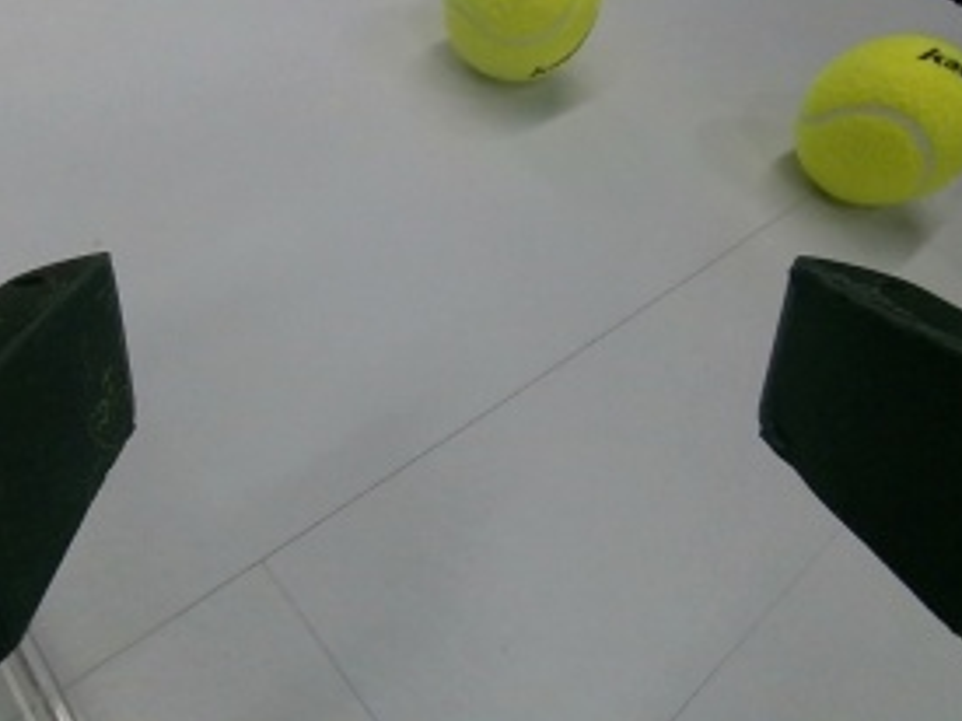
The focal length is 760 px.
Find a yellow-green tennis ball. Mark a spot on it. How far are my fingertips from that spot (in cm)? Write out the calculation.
Where the fingertips would meet: pixel (431, 327), depth ≈ 10.8 cm
Yellow-green tennis ball: pixel (897, 110), depth ≈ 28.1 cm
Forward = object depth - fingertip depth = 28.1 - 10.8 = 17.3 cm
Right of the fingertips ≈ 18.2 cm
Down from the fingertips ≈ -8.9 cm
Total distance = √(forward² + right² + down²) = √(17.3² + 18.2² + (-8.9)²) = 26.6 cm
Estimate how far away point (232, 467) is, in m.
0.203
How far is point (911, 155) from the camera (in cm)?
28.5
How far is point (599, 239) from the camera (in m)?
0.285
